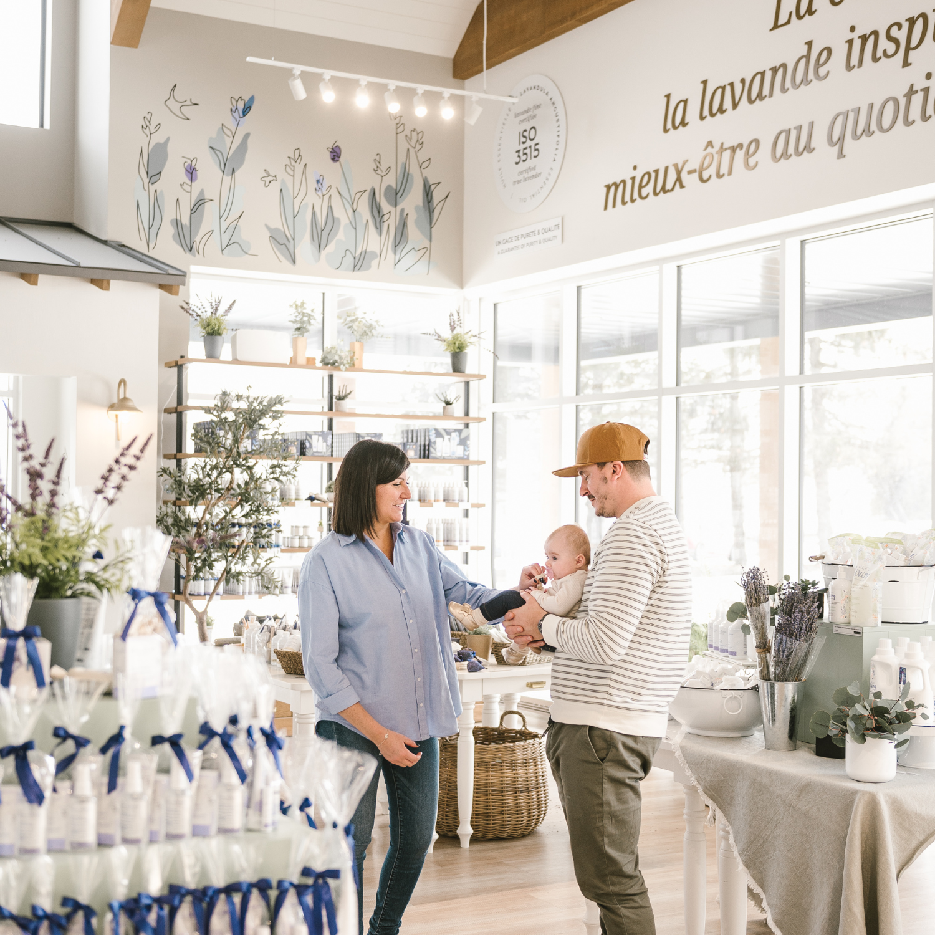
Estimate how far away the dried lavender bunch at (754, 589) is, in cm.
333.8
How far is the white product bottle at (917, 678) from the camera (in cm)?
300.0
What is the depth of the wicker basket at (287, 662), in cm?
456.6
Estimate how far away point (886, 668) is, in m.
3.027
